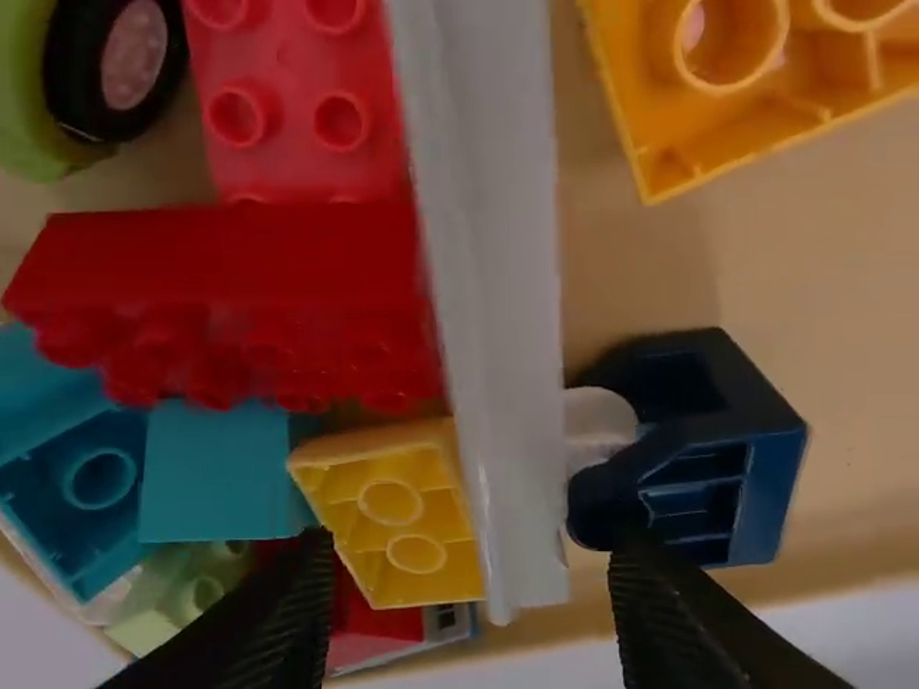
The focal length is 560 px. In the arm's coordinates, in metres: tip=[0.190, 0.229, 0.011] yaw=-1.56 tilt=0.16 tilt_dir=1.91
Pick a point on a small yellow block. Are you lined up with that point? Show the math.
Small yellow block: pixel (395, 508)
Where the gripper would land: (475, 548)
Gap right in the picture ≈ -0.017 m
Gap up in the picture ≈ -0.003 m
Picture right, in the arm's axes = (cos(yaw), sin(yaw)) = (cos(-1.56), sin(-1.56)) = (0.011, -1.000)
Picture up, in the arm's axes = (-sin(yaw), cos(yaw)) = (1.000, 0.011)
Move = gap right · picture right + gap up · picture up = -0.017 · (0.011, -1.000) + (-0.003) · (1.000, 0.011) = (-0.003, 0.017) m
Target = tip + move = (0.190, 0.229) + (-0.003, 0.017) = (0.187, 0.246) m
Distance to move = √((-0.003)² + 0.017²) = 0.017 m
Lined up (within 0.02 m)? 0.017 < 0.02, so yes
